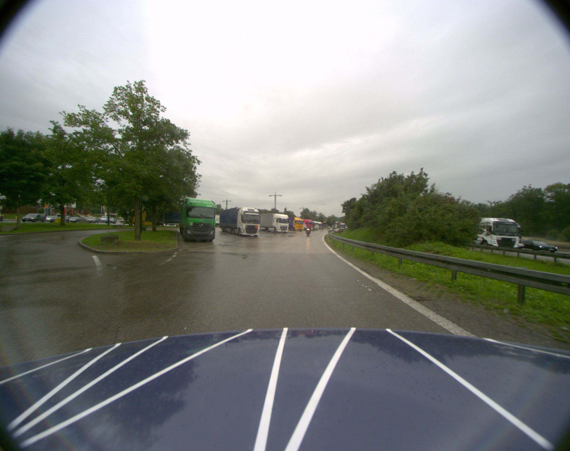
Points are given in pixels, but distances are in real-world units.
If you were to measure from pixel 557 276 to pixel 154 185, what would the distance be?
2365 centimetres

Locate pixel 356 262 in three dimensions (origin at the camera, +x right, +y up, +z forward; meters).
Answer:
(3.14, -1.56, 8.93)

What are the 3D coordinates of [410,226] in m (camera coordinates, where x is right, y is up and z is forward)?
(6.58, 0.09, 10.57)

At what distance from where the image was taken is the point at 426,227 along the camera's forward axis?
10650mm

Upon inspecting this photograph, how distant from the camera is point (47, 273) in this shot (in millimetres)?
6931

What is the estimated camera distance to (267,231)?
45145 millimetres

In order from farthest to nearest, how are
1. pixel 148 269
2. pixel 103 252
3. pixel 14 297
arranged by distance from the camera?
pixel 103 252, pixel 148 269, pixel 14 297

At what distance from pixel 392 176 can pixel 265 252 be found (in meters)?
11.5

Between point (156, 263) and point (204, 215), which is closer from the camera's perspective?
point (156, 263)

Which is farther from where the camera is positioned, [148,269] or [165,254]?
[165,254]

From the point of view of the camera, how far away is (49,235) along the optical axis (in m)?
18.9

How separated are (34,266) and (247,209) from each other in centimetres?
1988

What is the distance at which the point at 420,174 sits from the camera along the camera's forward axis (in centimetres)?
1438

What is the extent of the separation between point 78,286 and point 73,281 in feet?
2.40

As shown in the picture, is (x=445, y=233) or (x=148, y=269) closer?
(x=148, y=269)

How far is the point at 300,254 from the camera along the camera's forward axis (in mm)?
11428

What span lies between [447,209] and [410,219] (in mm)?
1587

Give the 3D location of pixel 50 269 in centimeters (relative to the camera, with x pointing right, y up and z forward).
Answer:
(-884, -155, 750)

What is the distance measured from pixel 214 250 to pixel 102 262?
5.88 meters

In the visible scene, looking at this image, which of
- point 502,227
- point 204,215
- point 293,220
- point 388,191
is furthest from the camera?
point 293,220

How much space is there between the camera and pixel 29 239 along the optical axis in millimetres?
16194

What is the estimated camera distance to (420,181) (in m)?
14.5

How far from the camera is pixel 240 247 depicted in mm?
15367
